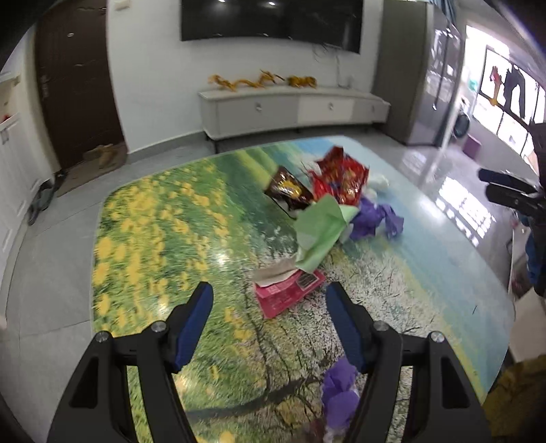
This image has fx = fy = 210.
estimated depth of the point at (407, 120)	156.6cm
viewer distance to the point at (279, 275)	18.3cm
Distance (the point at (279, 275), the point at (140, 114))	152.6cm
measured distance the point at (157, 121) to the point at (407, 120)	224.0cm
